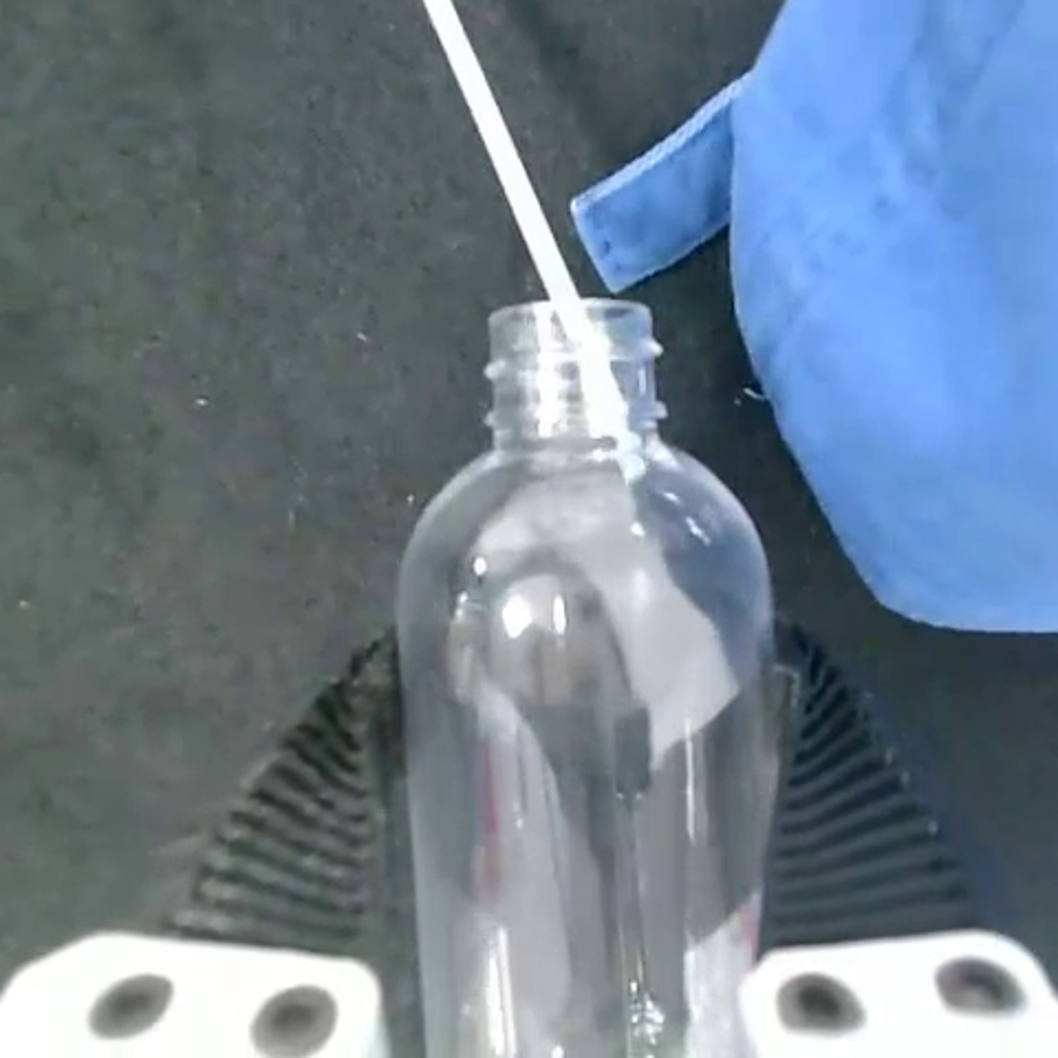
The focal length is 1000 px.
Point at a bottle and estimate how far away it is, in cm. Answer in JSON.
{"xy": [585, 600], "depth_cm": 11.0}
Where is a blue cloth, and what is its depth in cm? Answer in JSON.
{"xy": [1039, 232], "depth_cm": 8.7}
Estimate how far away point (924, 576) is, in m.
0.12
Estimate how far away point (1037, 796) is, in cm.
15.3
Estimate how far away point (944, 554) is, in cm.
11.4
